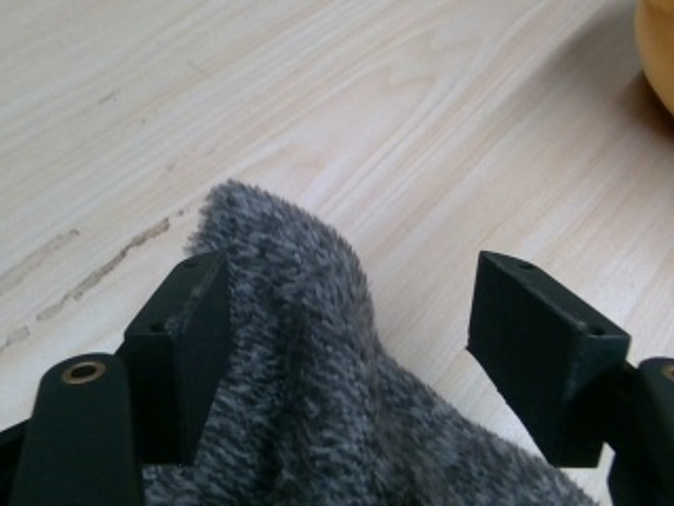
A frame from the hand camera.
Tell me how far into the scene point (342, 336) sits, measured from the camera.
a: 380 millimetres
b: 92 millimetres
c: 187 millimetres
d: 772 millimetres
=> b
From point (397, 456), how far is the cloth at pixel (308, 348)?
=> 25 millimetres.
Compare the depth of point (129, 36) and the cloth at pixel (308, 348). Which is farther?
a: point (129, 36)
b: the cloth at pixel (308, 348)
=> a
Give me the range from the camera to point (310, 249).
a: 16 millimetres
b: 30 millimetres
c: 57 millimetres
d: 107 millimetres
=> d
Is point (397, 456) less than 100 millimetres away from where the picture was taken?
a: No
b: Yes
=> b
